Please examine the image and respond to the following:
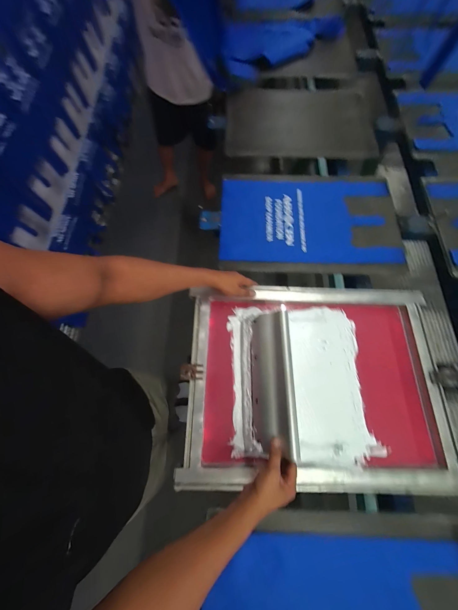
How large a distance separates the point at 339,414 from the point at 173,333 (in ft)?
2.31

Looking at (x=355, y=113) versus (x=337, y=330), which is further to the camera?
(x=355, y=113)

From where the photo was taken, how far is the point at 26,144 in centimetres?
114.5

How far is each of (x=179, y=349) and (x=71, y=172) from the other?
1.47 metres

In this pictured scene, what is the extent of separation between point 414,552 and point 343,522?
0.18 m

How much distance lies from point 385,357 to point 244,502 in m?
0.52

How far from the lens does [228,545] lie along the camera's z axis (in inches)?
12.88

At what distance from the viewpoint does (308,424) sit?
527 mm

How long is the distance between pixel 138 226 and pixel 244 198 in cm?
161.9

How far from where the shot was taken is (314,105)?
86.9 cm

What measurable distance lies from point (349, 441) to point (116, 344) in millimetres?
869

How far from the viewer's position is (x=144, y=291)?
43.5 centimetres

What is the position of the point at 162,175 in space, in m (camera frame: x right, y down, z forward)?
(-0.560, -1.095, 1.809)

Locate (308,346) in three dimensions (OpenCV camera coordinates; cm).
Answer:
(22.2, 11.6, 59.5)

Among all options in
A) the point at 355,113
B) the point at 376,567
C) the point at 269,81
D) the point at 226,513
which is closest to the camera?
the point at 226,513

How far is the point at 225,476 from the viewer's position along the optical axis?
0.47 metres

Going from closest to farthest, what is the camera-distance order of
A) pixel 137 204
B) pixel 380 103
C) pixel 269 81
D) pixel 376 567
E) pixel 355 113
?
pixel 376 567 → pixel 355 113 → pixel 269 81 → pixel 380 103 → pixel 137 204

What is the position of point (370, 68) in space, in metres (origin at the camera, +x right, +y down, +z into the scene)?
(0.755, -1.267, 1.146)

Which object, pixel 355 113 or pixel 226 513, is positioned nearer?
pixel 226 513

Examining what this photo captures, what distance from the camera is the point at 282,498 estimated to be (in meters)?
0.38

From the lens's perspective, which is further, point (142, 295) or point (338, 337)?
point (338, 337)

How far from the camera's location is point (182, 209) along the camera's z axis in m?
1.98

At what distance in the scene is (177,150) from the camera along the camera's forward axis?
155.6 cm
